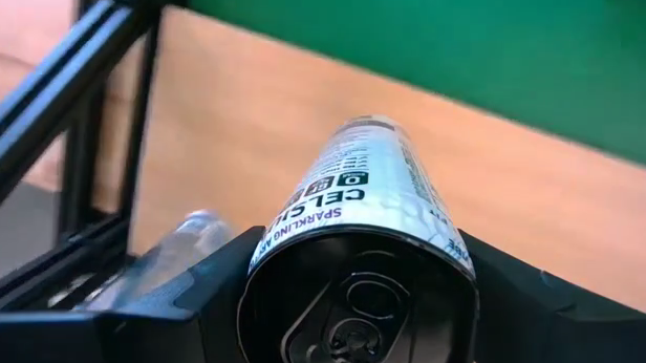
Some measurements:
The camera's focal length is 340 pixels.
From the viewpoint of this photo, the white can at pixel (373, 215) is 0.07 meters away.
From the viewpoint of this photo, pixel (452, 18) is 0.24 meters away.
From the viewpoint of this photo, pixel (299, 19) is 0.26 meters away.
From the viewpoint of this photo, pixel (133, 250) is 0.29 meters away.
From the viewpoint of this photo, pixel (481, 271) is 0.08 meters away.
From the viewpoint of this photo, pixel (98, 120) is 0.29 meters away.
